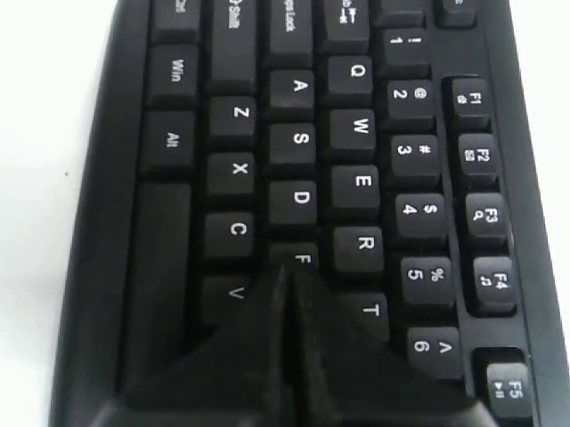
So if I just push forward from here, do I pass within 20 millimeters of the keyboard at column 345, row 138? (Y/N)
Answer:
N.
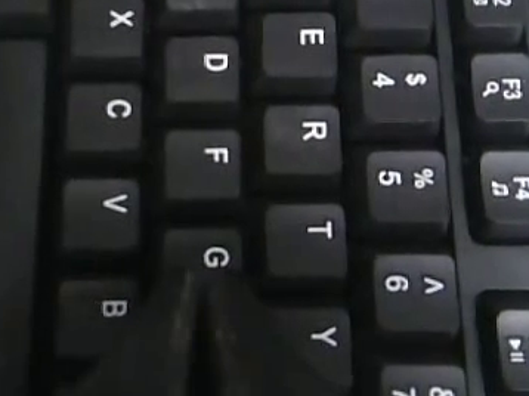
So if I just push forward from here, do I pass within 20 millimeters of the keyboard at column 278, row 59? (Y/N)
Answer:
N.
